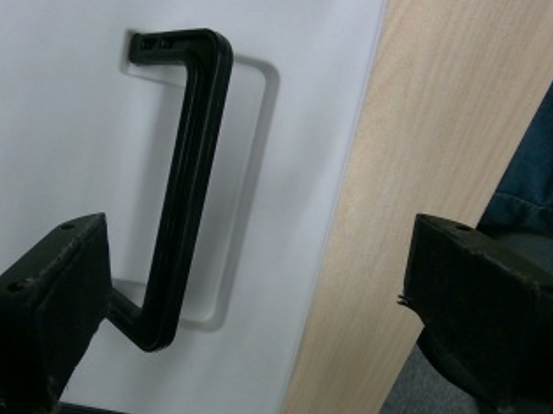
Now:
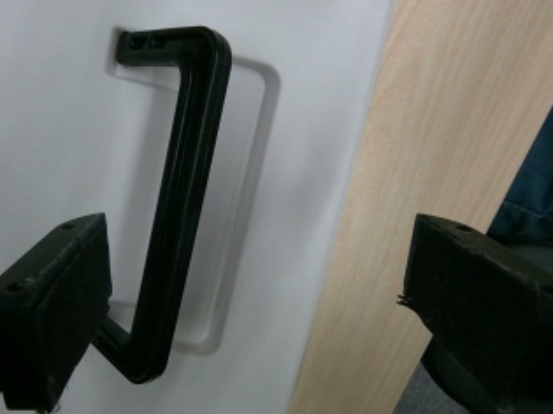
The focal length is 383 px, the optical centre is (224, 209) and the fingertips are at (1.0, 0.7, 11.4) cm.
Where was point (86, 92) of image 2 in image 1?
[102, 89]
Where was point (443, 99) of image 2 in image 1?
[436, 92]
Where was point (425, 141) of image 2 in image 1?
[419, 133]
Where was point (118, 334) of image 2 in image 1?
[131, 309]
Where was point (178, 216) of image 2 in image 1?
[185, 202]
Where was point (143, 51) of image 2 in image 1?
[153, 51]
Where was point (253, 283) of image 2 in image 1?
[255, 266]
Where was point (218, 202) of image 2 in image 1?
[223, 190]
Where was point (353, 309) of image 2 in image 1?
[351, 293]
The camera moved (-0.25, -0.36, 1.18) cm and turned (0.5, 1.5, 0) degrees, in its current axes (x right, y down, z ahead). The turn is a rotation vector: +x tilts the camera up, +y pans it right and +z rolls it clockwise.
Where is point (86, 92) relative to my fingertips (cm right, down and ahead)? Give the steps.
Same point in image 1: (102, 89)
Lens distortion: small
Corrected for the turn = (102, 89) rotated by (-0.5, -1.5, 0) degrees = (91, 92)
Disparity in x = 91 - 86 = 5 px, too small to triangulate
Depth by eye ~ 13.3 cm
Right of the camera = (x - centre x) * depth / focal length = (86 - 224) * 13.3 / 383 = -4.8 cm
Down from the camera = (y - centre y) * depth / focal length = (92 - 209) * 13.3 / 383 = -4.1 cm
Offset = (right, down, depth) - fingertips = (-4.8, -4.1, 13.3) - (1.0, 0.7, 11.4) = (-5.8, -4.8, 1.9) cm
Would closing now pinch that exact spot? no
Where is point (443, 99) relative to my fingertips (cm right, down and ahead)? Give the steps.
Same point in image 1: (436, 92)
Lens distortion: small
Corrected for the turn = (436, 92) rotated by (-0.5, -1.5, 0) degrees = (423, 97)
Disparity in x = 423 - 443 = -20 px
Pixels from centre = 423 - 224 = 199 px
Depth = (focal length * move right - pixels from centre * move ahead) / disparity = (383 * (-0.25) - 199 * 1.18) / (-20) = (-95.75 - 234.82) / (-20) = -330.57 / (-20) = 16.5 cm
Right of the camera = (x - centre x) * depth / focal length = (443 - 224) * 16.5 / 383 = 9.4 cm
Down from the camera = (y - centre y) * depth / focal length = (99 - 209) * 16.5 / 383 = -4.7 cm
Offset = (right, down, depth) - fingertips = (9.4, -4.7, 16.5) - (1.0, 0.7, 11.4) = (8.4, -5.4, 5.1) cm
Would closing now pinch that exact spot? no
